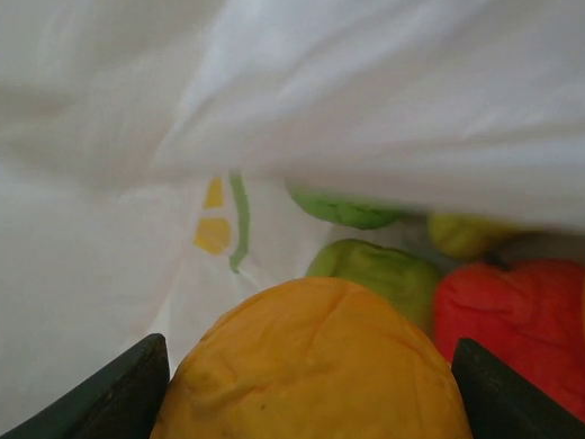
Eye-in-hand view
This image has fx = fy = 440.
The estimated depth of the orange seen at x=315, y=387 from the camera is 0.076 meters.
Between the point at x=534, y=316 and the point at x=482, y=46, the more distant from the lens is the point at x=482, y=46.
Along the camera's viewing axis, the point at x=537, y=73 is 0.179 meters out.
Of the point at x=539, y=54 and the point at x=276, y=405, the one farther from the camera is the point at x=539, y=54.
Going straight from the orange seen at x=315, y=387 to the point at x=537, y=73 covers 0.168 meters.
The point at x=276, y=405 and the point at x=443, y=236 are 0.122 meters apart.
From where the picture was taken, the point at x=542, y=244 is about 0.169 meters away.
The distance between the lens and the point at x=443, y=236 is 0.175 meters.
